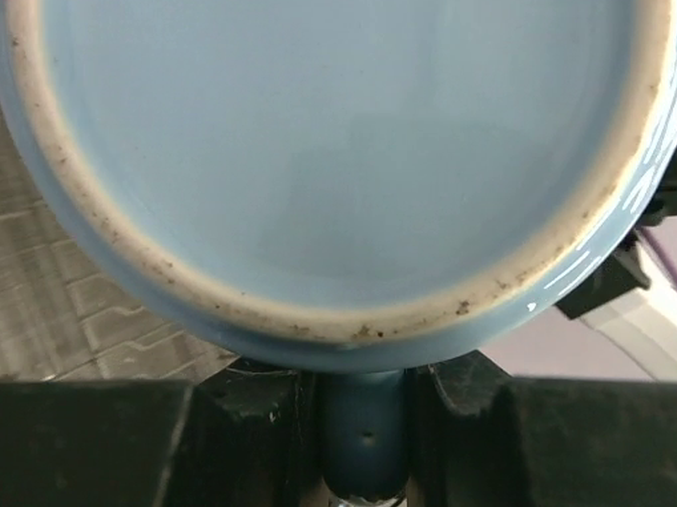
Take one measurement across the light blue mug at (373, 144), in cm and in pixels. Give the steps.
Actual span ≈ 9.0 cm
Endpoints: (17, 144), (675, 144)
Span in pixels = 675 - 17 = 658 px
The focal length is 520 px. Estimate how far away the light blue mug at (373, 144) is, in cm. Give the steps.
Distance from the camera = focal length * actual span / span in pixels = 520 * 9.0 / 658 = 7.1 cm
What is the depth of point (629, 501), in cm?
3.0
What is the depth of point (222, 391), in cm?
7.5
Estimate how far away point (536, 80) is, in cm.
6.8
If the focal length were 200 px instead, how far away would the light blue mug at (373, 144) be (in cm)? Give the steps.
Distance from the camera = focal length * actual span / span in pixels = 200 * 9.0 / 658 = 2.7 cm
